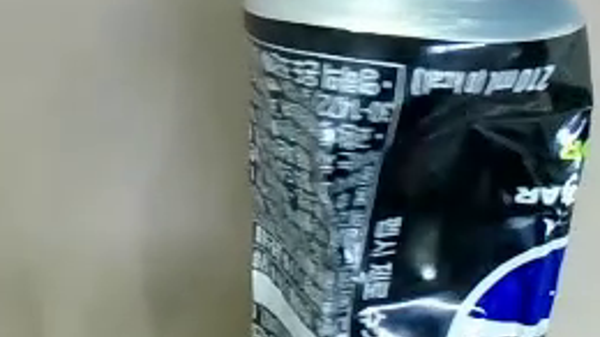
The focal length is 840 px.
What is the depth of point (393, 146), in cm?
11.0
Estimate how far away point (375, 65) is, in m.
0.105
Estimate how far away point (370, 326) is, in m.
0.124
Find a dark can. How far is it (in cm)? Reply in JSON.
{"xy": [398, 303], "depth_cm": 12.2}
